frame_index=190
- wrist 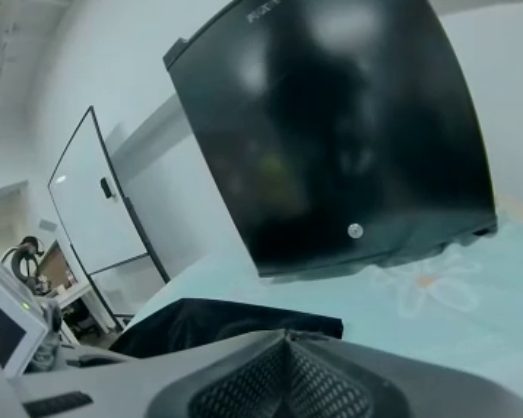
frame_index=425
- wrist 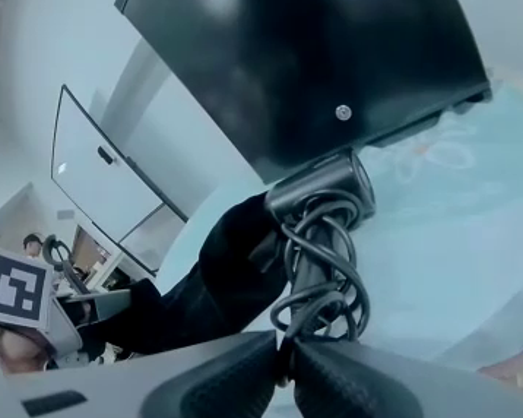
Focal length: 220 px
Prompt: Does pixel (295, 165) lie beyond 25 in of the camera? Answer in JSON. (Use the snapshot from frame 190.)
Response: {"estimate": false}

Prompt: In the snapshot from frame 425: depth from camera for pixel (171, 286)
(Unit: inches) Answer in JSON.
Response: {"estimate_in": 17.7}

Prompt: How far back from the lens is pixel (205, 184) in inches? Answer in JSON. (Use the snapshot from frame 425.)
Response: {"estimate_in": 57.7}

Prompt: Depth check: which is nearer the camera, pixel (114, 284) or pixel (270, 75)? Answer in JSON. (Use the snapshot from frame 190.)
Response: {"estimate": "pixel (270, 75)"}

